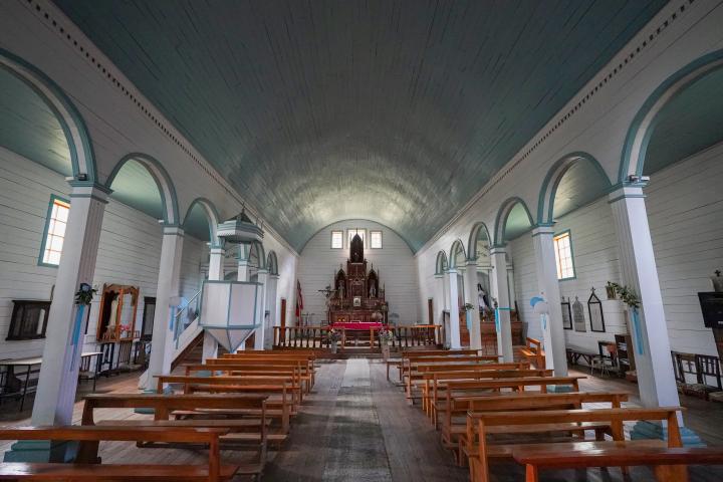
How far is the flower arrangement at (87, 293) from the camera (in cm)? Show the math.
Edge pixels: (90, 284), (81, 304)
Physical size ≈ 25.0 cm
Size in the image = √((90 − 81)² + (304 − 284)²) = 22 px
Focal length ≈ 350 px
Depth = focal length × physical size ÷ size in the image = 350 × 25.0 ÷ 22 = 397.7 cm
